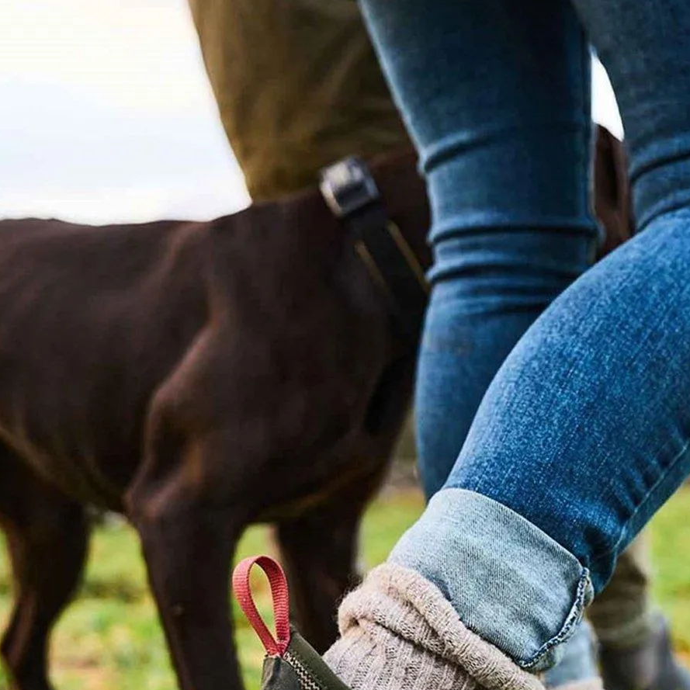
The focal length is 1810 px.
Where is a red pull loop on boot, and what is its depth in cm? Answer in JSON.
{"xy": [275, 598], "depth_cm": 89.5}
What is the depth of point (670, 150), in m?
0.989
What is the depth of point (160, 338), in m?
1.530
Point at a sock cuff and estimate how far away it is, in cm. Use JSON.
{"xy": [437, 631], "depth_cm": 88.9}
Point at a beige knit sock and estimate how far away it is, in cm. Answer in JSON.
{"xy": [421, 646], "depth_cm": 90.0}
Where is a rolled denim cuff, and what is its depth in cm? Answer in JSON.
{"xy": [499, 573], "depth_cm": 89.8}
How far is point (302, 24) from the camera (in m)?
1.578
